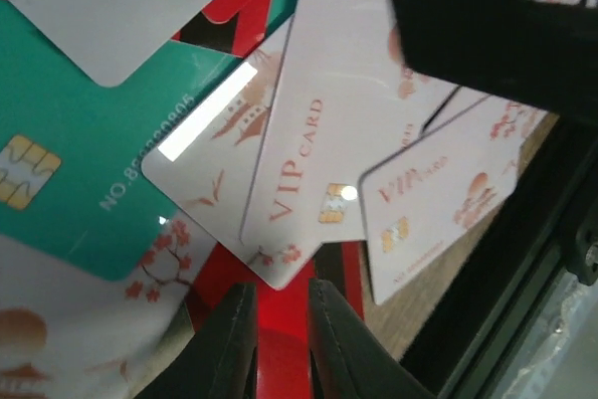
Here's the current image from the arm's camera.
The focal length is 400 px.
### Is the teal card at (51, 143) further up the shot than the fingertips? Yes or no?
Yes.

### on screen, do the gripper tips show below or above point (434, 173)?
Below.

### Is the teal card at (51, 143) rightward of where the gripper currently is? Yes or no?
No.

